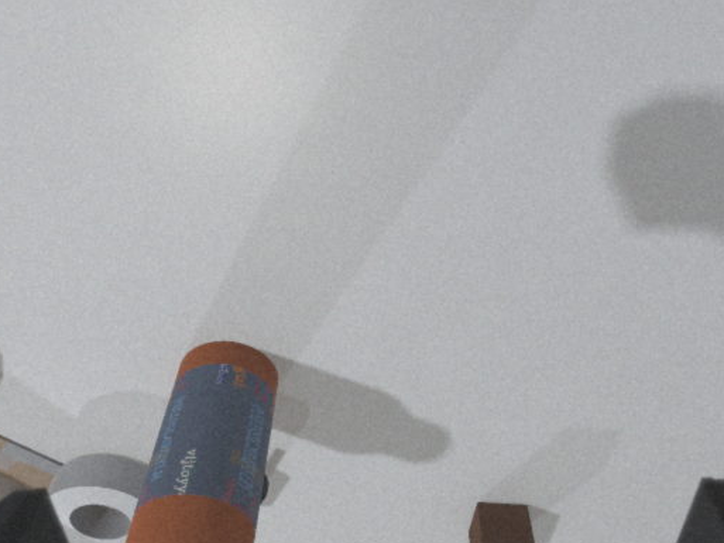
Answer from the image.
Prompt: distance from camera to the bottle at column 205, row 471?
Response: 28.2cm.

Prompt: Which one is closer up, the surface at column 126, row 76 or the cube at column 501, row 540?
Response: The surface at column 126, row 76.

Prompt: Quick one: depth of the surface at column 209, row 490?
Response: 27.6cm.

